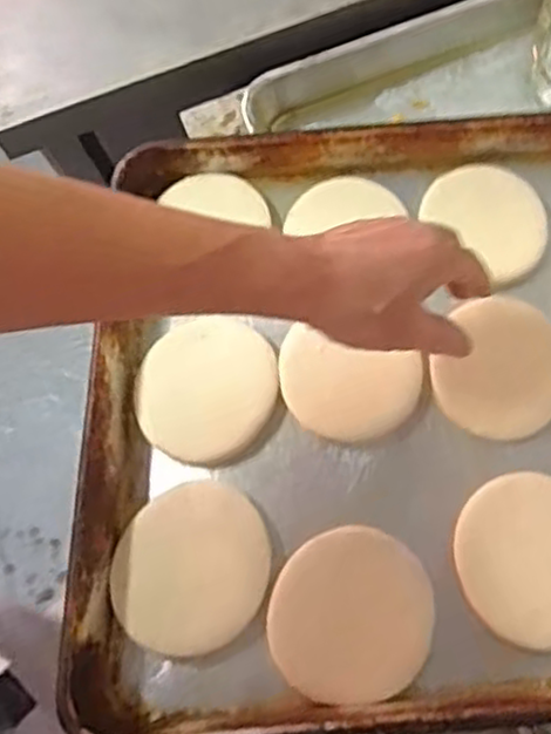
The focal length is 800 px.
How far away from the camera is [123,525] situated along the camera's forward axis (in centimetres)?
57.7

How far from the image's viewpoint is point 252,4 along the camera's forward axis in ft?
2.484

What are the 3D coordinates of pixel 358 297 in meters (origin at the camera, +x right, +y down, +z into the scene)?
(0.044, -0.038, 0.429)

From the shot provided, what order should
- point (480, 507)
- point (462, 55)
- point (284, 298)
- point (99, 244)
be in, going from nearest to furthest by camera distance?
point (99, 244) → point (284, 298) → point (480, 507) → point (462, 55)

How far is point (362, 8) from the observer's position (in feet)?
2.438

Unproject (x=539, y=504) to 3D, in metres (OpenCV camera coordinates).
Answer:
(0.173, 0.089, 0.533)

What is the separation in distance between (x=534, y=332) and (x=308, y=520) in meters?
0.207

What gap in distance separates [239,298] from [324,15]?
456mm

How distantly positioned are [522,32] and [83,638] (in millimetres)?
635

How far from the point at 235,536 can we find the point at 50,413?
1062mm

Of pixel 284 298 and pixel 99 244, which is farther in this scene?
pixel 284 298

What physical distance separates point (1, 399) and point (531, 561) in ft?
4.054

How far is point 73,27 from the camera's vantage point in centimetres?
77.8

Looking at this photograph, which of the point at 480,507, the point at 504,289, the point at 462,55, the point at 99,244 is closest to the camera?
the point at 99,244

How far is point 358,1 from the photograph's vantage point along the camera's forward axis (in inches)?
29.37

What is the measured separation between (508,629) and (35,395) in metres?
1.199

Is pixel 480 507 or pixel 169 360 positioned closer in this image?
pixel 480 507

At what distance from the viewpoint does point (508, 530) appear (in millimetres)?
534

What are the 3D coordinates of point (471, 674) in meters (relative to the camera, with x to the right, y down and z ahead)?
(0.121, 0.183, 0.519)

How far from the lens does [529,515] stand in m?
0.533

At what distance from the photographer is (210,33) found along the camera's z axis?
0.746 metres

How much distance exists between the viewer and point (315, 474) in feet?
1.895

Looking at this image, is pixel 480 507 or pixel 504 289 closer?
pixel 480 507
